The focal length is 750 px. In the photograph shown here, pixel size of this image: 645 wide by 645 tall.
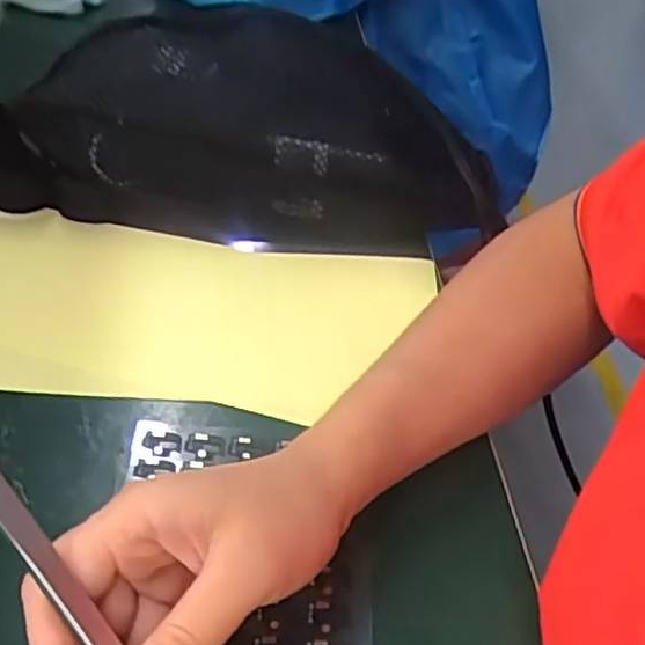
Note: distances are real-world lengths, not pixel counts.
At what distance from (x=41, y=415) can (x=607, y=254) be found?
0.873 ft

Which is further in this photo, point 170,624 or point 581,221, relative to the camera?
point 581,221

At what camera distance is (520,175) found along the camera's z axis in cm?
89.8

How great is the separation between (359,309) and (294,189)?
3.14 inches

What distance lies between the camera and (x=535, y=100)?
0.86 m

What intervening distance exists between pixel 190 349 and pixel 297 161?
12.4cm

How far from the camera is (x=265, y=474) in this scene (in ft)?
0.86

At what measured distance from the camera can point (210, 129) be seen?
435 millimetres

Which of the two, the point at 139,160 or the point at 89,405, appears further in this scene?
the point at 139,160

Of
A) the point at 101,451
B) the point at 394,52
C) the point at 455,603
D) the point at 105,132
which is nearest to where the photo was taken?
the point at 455,603

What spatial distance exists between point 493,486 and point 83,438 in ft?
0.63

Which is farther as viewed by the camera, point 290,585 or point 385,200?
point 385,200

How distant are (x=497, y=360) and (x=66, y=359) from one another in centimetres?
21.4

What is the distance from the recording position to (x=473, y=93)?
0.84 meters

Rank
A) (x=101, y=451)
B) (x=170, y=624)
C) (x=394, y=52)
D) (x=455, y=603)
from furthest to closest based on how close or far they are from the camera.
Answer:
(x=394, y=52) → (x=101, y=451) → (x=455, y=603) → (x=170, y=624)

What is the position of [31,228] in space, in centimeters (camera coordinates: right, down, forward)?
(-17.3, -5.5, 45.2)

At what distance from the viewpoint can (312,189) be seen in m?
0.44

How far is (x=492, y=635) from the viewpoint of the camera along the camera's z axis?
0.30 metres

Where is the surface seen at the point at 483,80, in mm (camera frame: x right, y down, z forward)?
(176, -263, 843)

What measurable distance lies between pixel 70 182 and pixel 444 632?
33.1 cm

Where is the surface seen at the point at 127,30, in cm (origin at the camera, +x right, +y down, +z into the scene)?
(-11.8, -17.6, 47.1)

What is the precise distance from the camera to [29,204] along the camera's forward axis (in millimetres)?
463

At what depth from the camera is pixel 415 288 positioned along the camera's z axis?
17.72 inches
